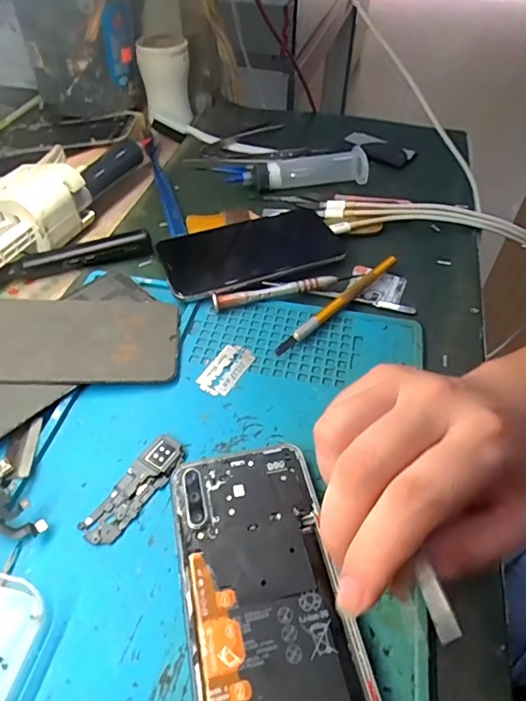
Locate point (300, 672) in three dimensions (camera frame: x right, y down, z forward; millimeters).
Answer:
(15, 131, 194)

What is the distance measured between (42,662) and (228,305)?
0.225m

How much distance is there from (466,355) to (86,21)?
1.505ft

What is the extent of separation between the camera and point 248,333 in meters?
0.328

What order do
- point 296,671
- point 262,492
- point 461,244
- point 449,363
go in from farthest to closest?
point 461,244, point 449,363, point 262,492, point 296,671

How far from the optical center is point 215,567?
8.65 inches

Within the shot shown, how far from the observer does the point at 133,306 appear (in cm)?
33.1

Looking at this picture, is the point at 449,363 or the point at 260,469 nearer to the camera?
the point at 260,469

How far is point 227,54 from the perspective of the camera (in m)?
0.510

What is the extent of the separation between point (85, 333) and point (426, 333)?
22.9 cm

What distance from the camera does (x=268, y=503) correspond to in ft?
0.789

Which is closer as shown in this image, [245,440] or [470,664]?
[470,664]

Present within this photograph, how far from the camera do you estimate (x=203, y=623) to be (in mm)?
205

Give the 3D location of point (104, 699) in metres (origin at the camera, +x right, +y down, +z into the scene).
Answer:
(-0.064, 0.140, 0.192)

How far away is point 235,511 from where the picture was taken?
238 millimetres

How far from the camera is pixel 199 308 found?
13.50 inches

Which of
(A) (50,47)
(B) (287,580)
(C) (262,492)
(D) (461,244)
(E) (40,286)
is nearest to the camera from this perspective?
(B) (287,580)

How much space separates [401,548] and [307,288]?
0.221 m

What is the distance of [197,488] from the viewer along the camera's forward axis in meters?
0.244

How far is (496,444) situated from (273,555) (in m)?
0.112

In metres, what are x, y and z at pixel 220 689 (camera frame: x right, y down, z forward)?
(-0.017, 0.135, 0.190)

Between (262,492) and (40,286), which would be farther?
(40,286)

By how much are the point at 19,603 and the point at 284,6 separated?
3.772 ft
